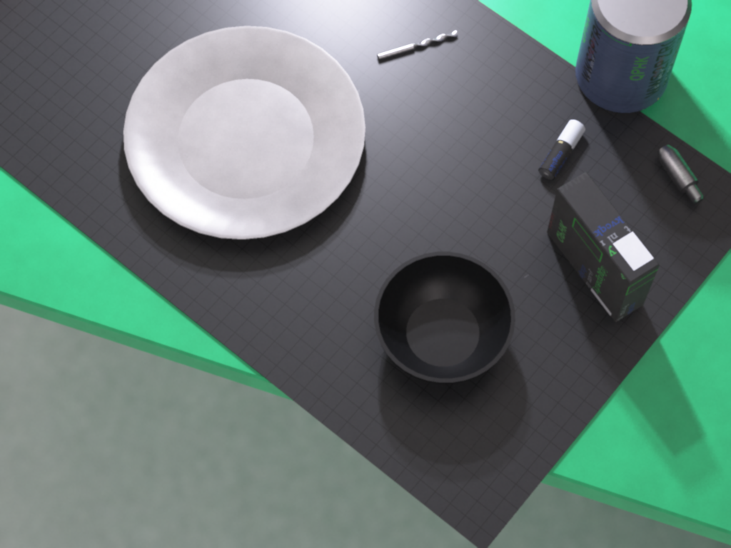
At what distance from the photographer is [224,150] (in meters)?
1.24

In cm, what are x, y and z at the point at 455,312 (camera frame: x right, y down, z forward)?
(6.7, 2.9, 118.6)

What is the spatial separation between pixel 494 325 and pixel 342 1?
31.1 cm

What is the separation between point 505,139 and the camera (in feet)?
4.09

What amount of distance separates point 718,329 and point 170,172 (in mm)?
432

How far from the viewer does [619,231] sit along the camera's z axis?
1.13 metres

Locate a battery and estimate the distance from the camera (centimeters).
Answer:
[562,149], 122.8 centimeters

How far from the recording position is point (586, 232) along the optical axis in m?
1.14

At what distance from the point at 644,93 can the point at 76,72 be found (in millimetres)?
449

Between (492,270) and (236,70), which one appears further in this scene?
(236,70)

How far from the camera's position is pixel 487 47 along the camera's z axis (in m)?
1.28

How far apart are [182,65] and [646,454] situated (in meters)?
0.47

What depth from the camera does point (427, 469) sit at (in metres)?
1.14

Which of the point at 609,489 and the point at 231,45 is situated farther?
the point at 231,45

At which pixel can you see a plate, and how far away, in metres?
(244, 132), 1.247 metres

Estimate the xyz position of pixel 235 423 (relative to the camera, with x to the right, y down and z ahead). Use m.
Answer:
(-0.167, 0.193, 2.052)

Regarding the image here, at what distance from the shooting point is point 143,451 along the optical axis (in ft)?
6.68

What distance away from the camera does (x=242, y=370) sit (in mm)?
1175
